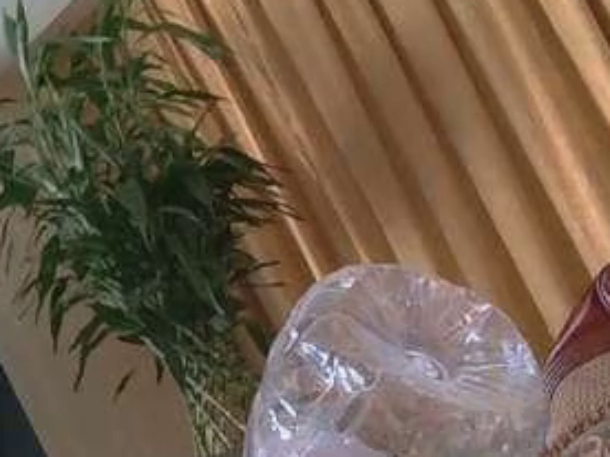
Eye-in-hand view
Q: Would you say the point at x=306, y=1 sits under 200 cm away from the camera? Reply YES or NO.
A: NO
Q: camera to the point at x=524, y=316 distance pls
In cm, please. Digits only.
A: 238.0
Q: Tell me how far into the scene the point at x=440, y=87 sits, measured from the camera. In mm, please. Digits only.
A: 2433
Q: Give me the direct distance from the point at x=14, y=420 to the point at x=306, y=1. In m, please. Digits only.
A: 1.478
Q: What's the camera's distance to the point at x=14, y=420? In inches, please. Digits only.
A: 93.9
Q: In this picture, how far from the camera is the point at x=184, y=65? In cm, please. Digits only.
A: 291.7
